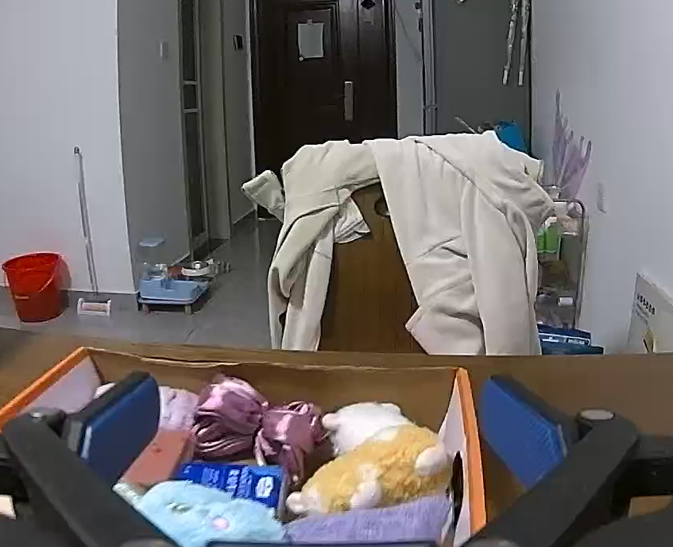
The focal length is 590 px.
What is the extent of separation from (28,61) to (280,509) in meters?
2.974

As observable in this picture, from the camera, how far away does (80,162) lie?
2.731 metres

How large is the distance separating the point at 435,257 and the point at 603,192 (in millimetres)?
928

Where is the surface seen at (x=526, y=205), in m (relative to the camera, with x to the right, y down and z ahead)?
(0.349, -0.122, 1.046)

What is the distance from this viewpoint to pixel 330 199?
3.734 feet

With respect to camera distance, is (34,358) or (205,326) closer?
(34,358)

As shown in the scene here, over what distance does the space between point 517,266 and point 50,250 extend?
260.6cm

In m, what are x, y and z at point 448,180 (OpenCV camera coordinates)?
(0.212, -0.173, 1.095)

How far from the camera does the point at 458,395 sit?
1.387 ft

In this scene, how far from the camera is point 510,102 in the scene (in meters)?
2.850

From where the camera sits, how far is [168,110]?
3244 millimetres

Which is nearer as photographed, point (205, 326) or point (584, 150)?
point (584, 150)

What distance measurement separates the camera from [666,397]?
508 millimetres

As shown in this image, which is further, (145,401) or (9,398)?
(9,398)

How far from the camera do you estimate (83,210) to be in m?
2.800

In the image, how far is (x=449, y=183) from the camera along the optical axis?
1.094 metres

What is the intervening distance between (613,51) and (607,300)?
2.467ft
